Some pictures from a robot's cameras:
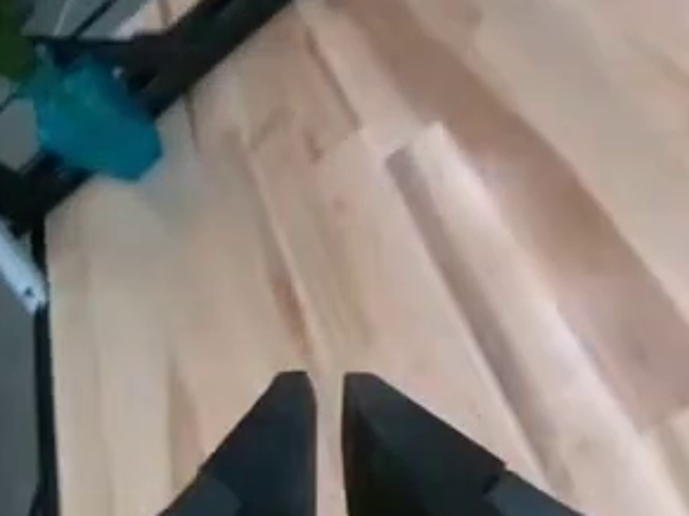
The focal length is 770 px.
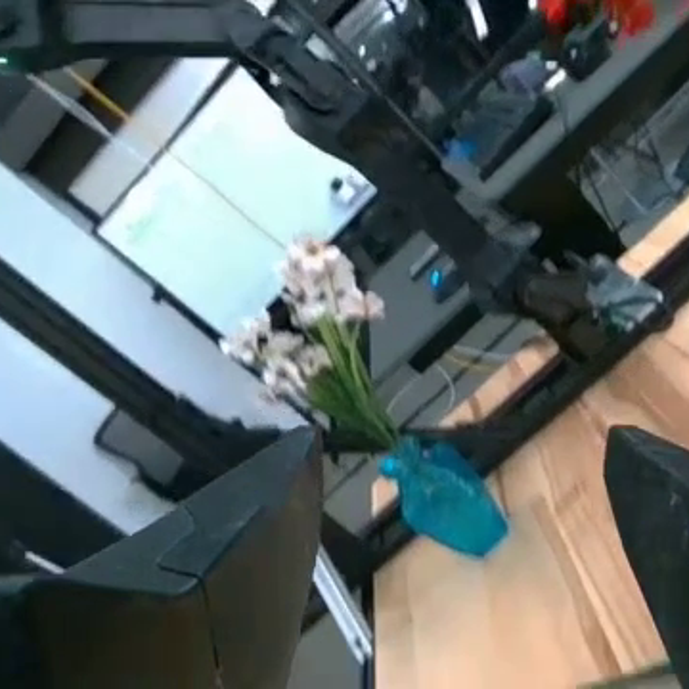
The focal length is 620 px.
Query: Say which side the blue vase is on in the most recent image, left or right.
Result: right
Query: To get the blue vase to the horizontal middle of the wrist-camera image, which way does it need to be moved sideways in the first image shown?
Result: right
